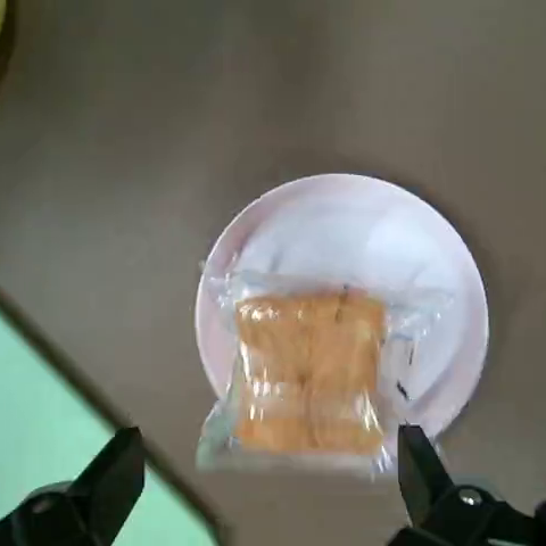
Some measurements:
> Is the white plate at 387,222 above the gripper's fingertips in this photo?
Yes
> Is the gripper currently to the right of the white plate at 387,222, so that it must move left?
No
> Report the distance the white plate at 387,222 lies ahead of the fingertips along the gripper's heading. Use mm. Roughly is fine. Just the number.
140
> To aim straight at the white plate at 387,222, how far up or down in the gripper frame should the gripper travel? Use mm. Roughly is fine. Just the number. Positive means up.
73
